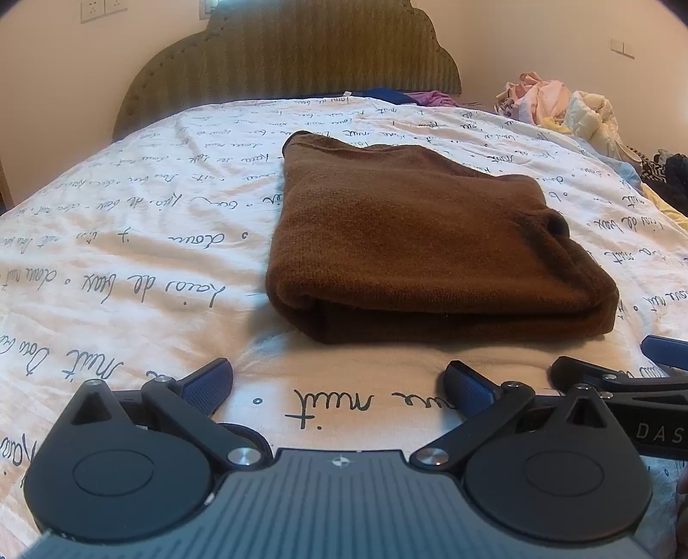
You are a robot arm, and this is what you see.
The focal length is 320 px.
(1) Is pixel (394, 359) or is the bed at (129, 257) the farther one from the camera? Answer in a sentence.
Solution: Between the bed at (129, 257) and pixel (394, 359), the one that lies farther from the camera is the bed at (129, 257).
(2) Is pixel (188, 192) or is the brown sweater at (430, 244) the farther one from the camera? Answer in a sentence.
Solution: Between the brown sweater at (430, 244) and pixel (188, 192), the one that lies farther from the camera is pixel (188, 192).
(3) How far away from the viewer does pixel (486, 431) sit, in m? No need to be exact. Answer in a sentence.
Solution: From the lens, pixel (486, 431) is about 0.07 m away.
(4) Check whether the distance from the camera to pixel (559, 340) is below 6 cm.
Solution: No
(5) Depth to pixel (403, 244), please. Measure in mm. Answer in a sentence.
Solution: From the viewpoint of this photo, pixel (403, 244) is 162 mm away.
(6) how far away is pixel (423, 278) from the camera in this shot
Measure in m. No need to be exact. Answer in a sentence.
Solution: From where the picture was taken, pixel (423, 278) is about 0.15 m away.
